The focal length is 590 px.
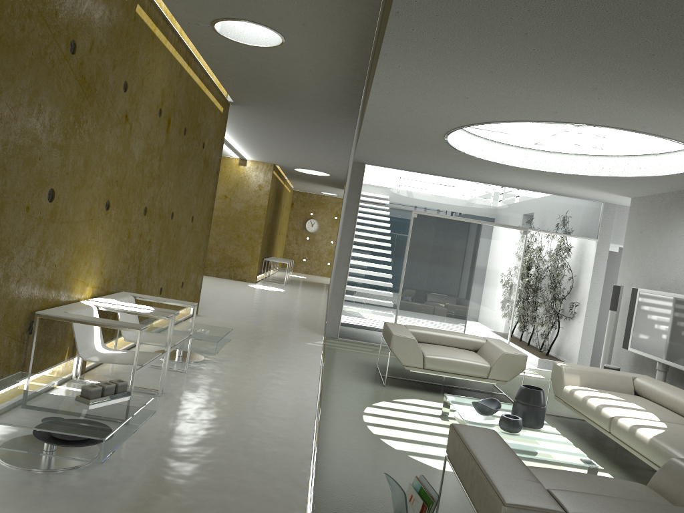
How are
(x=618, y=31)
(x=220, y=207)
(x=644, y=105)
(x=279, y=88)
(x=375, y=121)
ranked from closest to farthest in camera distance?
(x=618, y=31) → (x=644, y=105) → (x=375, y=121) → (x=279, y=88) → (x=220, y=207)

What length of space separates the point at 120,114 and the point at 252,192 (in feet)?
36.8

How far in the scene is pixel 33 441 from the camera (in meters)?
3.06

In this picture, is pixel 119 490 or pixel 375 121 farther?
pixel 375 121

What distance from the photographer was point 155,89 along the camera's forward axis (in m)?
5.69

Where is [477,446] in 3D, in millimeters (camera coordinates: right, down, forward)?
(650, 909, 2834)

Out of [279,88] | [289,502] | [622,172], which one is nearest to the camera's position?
[289,502]

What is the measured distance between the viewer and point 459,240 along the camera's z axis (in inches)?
355

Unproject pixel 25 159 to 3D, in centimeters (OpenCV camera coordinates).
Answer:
(-191, -59, 358)

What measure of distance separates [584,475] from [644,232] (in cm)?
554

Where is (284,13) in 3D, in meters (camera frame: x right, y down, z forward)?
(-0.49, -2.07, 5.05)

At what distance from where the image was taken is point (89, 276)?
482cm

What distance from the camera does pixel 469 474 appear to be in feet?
8.82

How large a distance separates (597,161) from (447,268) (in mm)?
2819

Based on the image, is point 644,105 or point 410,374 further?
point 410,374

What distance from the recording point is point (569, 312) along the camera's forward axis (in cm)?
971

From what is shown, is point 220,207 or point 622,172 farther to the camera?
point 220,207

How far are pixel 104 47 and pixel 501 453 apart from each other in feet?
12.8

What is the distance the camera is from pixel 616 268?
930 centimetres

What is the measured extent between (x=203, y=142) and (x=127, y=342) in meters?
3.00

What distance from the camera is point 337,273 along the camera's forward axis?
29.7ft

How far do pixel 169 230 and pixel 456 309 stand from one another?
445 centimetres

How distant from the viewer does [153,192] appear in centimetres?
612
